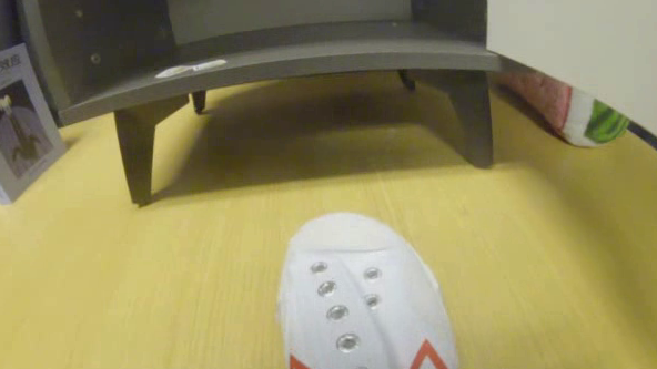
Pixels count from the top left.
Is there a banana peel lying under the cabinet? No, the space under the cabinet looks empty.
What's the difference between how far the spot at pixel column 428, row 36 is and how far the white sneaker located at column 370, row 324 is from the camera? (in metres) No need to be exact. ~0.18 metres
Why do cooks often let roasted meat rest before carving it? Resting helps the meat hold on to more of its juices when it's cut.
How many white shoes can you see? Just one.
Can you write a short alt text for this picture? A white shoe with metal eyelets sits on a yellowish wood surface in front of a dark grey cabinet on legs.
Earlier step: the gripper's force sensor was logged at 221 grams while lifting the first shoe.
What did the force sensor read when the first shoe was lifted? 221 grams.
